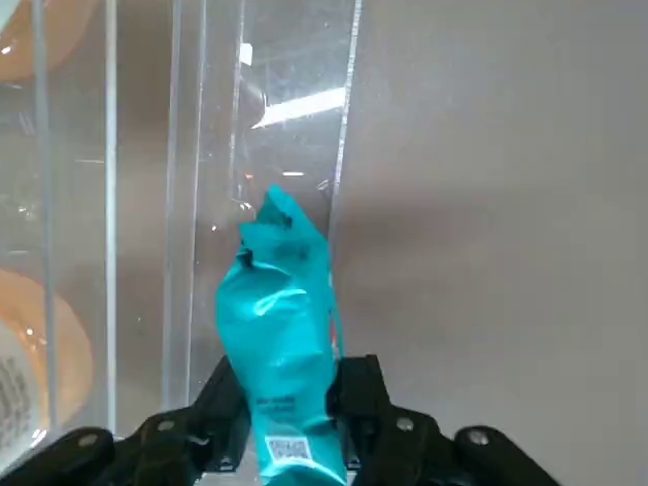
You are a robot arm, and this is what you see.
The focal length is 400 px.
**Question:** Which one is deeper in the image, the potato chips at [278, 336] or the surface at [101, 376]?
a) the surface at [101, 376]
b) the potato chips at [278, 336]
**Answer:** a

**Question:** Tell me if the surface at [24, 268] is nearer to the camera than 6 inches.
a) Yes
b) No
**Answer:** b

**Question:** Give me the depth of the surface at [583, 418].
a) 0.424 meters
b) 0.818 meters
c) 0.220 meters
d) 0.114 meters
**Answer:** c

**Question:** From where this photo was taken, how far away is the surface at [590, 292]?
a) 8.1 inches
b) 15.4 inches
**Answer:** a

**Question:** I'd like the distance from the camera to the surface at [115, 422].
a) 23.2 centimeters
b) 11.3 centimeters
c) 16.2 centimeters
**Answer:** a

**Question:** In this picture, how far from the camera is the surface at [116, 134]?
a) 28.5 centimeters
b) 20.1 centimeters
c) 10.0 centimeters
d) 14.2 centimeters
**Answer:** b

